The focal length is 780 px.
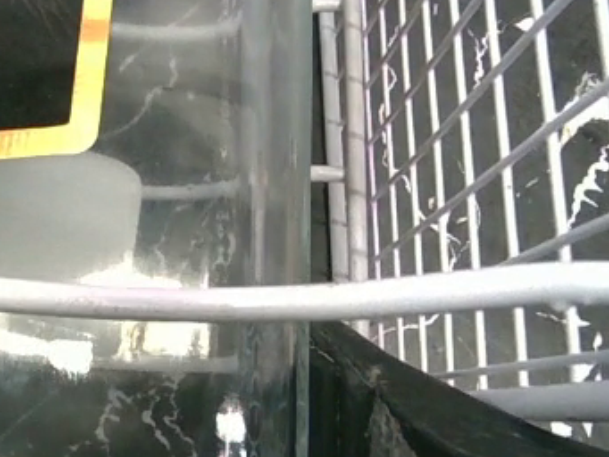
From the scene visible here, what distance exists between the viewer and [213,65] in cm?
10.4

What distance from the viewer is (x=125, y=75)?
0.327ft

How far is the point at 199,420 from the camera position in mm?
93

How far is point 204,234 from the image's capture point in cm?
9.8

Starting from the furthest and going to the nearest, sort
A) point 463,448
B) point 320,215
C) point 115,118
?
1. point 320,215
2. point 115,118
3. point 463,448

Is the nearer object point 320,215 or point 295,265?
point 295,265

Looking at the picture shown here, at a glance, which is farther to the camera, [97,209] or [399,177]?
[399,177]

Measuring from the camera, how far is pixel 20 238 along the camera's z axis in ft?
0.302

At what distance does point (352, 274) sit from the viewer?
0.188m

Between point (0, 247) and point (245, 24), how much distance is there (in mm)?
45

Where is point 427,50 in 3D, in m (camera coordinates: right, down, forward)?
(0.030, -0.046, 0.209)

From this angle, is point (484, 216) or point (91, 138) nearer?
point (91, 138)

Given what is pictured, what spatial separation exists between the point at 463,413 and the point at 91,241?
47 mm

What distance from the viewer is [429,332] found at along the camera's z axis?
0.634 feet

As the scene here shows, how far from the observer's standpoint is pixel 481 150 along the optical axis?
207 millimetres

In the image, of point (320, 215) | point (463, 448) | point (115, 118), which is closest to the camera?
point (463, 448)

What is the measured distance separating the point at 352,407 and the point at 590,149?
13.4cm

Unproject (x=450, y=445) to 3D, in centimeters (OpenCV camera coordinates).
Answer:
(1.4, 2.1, 8.0)

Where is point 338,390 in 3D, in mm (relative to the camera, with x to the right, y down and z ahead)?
(4, 22, 109)

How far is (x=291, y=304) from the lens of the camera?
82 mm

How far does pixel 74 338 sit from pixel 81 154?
24mm

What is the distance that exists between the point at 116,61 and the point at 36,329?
3.7cm

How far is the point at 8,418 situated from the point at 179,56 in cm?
5.2
